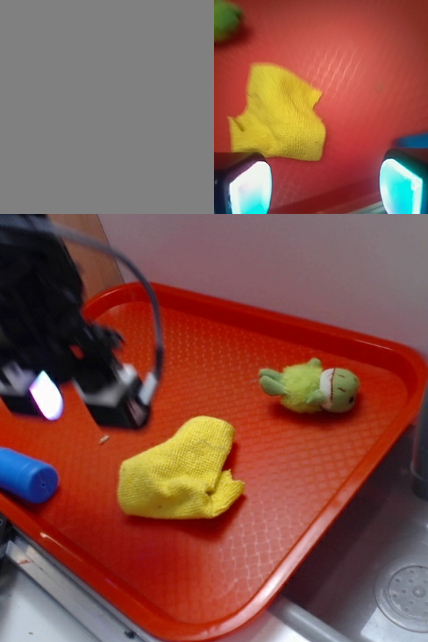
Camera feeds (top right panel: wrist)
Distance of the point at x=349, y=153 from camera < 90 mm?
No.

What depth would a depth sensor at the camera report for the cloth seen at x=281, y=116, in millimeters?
It's about 159 mm away.

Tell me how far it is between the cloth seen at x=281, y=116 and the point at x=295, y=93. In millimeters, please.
My estimate is 31 mm.

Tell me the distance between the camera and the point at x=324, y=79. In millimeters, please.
176 mm, roughly.

